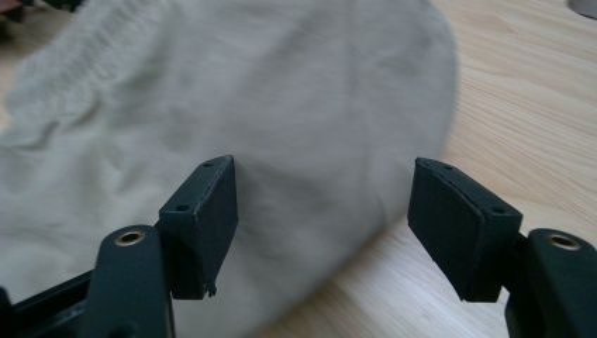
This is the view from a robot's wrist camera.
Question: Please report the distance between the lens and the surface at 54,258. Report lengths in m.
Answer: 0.145 m

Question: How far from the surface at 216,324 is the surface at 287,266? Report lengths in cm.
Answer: 3.5 cm

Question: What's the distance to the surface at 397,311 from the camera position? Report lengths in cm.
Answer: 13.6 cm

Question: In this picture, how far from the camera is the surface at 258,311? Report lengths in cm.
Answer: 12.0 cm

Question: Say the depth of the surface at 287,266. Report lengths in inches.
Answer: 5.2 in

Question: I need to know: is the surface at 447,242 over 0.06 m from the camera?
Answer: Yes

